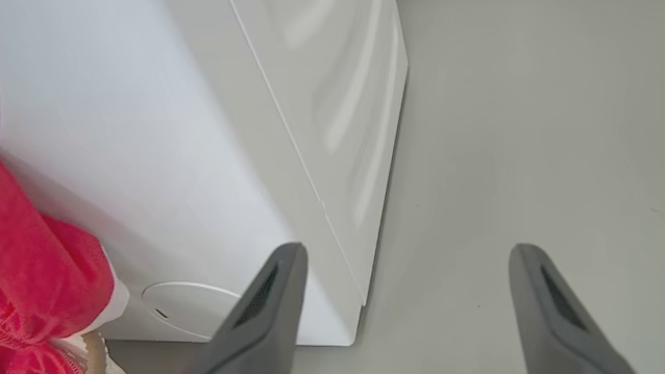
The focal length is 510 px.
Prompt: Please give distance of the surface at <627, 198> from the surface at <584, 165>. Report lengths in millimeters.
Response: approx. 59 mm

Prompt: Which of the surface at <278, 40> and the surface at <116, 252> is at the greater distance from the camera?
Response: the surface at <116, 252>

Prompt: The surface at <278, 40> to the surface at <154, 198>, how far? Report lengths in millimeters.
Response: approx. 119 mm

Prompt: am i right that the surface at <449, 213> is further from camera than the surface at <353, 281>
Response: yep

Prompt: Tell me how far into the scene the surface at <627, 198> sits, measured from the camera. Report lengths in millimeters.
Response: approx. 468 mm

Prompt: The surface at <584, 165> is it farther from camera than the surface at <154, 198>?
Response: yep

